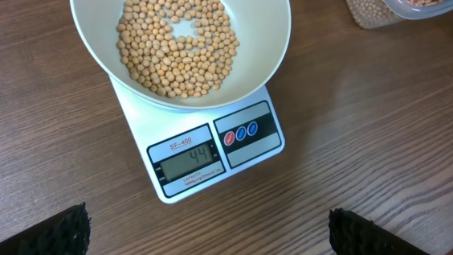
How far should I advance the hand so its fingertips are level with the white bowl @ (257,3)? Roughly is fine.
~8 inches.
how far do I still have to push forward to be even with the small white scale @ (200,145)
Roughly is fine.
~6 inches.
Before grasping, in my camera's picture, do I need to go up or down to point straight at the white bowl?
Up.
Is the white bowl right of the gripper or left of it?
Right.
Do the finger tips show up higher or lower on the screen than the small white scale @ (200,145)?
Lower.
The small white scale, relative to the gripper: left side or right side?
Left.
